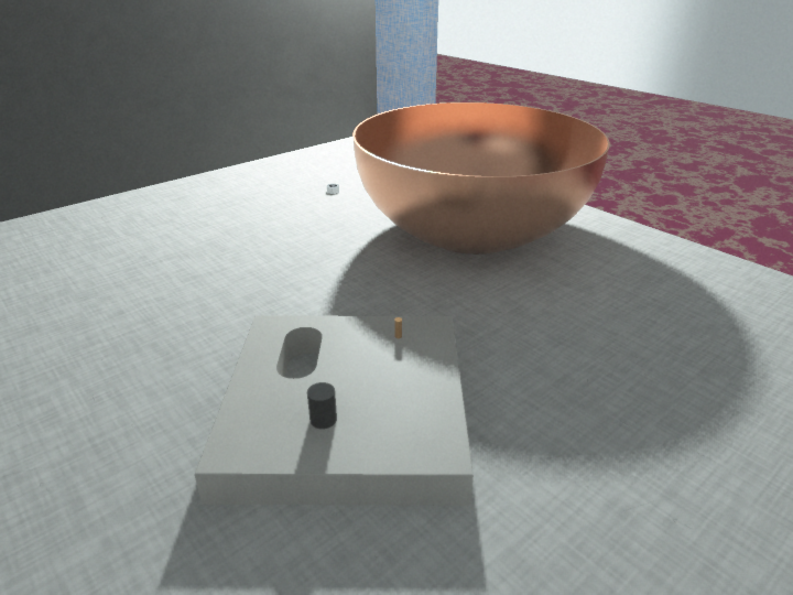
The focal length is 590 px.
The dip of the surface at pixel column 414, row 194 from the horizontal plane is 82°.
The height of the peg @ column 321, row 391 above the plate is 2.3 cm.
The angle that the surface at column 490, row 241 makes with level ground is 48°.
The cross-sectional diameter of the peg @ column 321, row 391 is 1.7 cm.
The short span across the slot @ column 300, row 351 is 2.9 cm.
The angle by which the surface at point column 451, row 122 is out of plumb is 7°.
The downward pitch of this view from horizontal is 32°.
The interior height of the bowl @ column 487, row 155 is 11.2 cm.
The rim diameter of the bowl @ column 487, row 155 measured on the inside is 25.5 cm.
